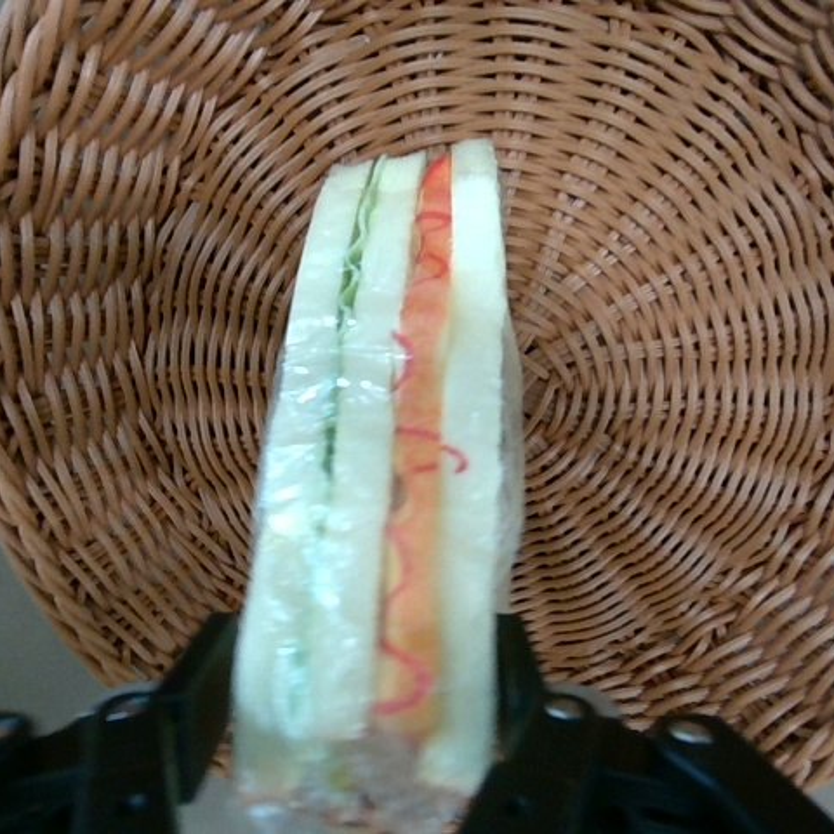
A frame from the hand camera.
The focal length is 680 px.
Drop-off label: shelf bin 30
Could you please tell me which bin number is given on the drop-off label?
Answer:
Bin 30
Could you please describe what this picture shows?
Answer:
A black gripper is holding a plastic-wrapped sandwich with green and orange-red fillings above a round, brown woven wicker surface.
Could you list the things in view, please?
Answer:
Wrapped sandwich, woven wicker basket, black gripper fingers
What depth does the camera see the sandwich @ <362, 730> at, in centimeters?
Answer:
roughly 11.7cm
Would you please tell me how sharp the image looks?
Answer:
Slightly soft and grainy
